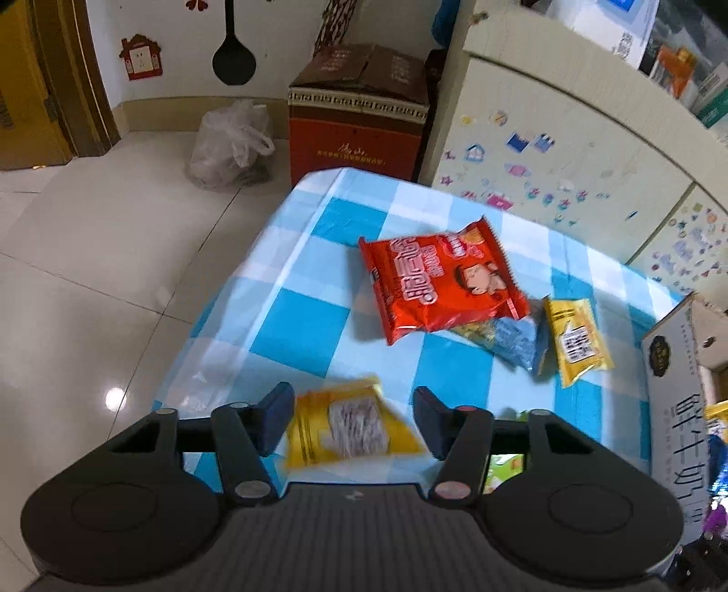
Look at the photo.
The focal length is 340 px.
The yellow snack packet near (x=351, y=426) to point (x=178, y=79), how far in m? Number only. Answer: 0.981
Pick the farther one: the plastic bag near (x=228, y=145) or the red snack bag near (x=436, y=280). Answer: plastic bag
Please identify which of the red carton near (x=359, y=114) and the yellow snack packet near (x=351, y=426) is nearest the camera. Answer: yellow snack packet
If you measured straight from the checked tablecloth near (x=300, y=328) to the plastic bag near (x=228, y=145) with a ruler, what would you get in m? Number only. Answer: 0.520
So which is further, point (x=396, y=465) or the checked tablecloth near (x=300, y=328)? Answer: checked tablecloth near (x=300, y=328)
